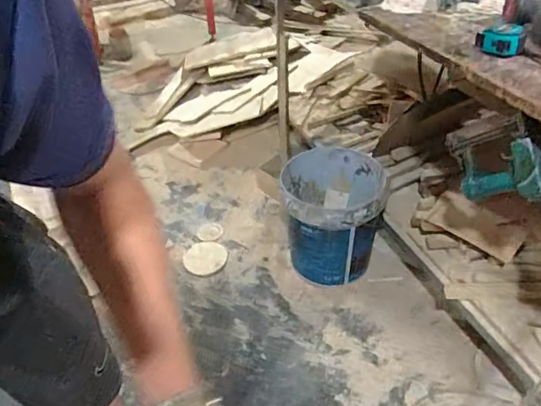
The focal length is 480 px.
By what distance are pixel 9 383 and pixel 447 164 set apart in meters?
1.095

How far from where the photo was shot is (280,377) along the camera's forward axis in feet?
3.912

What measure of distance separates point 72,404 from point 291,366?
0.652 m

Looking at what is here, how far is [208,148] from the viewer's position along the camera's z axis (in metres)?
1.886

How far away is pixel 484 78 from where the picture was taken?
0.741 m

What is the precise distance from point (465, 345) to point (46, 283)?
1.035m

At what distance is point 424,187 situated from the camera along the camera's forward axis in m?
1.319

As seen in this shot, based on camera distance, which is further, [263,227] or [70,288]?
[263,227]

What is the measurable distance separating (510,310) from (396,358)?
302 mm

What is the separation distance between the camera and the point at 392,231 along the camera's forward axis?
1.341m

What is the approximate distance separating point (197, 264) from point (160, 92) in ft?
3.685

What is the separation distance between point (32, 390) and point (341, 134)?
1236 millimetres

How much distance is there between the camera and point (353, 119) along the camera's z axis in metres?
1.649

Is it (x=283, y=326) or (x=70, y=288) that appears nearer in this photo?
(x=70, y=288)

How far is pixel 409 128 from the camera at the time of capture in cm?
141.6

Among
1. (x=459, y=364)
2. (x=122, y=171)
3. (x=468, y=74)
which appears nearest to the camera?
(x=122, y=171)

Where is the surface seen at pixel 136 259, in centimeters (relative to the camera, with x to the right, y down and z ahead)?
(-11.3, 4.7, 40.1)

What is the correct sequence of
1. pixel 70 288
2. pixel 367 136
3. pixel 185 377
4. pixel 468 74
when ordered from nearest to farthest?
pixel 185 377 → pixel 70 288 → pixel 468 74 → pixel 367 136

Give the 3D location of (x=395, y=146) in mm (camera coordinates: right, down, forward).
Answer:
(381, -170, 1452)

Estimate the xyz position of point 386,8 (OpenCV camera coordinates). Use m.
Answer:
(0.246, -0.414, 1.017)

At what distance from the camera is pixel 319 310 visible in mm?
1324

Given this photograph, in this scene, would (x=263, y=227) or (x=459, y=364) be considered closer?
(x=459, y=364)

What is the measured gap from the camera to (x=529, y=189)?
738 millimetres
